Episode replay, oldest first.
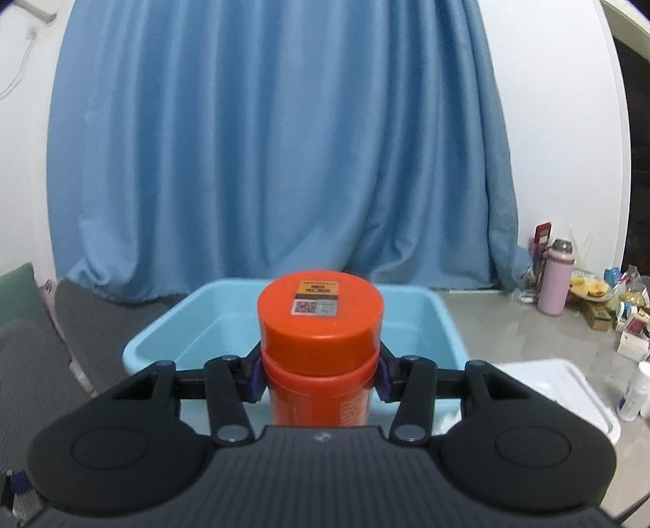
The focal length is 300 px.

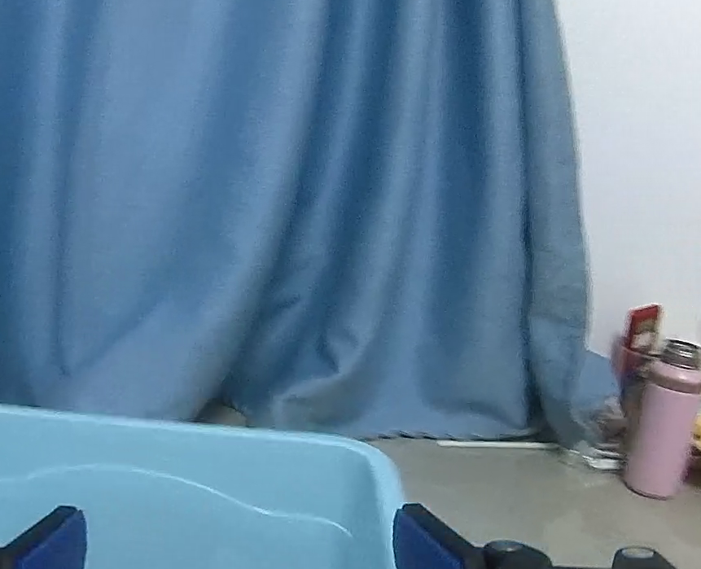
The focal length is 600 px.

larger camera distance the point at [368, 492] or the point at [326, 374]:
The point at [326, 374]
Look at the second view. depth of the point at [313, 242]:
79.7 cm
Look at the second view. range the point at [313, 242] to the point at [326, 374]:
17.3 cm
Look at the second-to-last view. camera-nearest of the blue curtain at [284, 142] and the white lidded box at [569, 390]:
The white lidded box
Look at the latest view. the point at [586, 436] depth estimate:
75.7 cm
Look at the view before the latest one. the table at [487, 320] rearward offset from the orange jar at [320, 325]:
54.2 cm
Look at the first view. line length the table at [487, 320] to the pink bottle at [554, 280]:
22.1 cm
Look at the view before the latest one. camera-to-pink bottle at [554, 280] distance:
60.5 cm
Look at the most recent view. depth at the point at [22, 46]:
73.1 cm
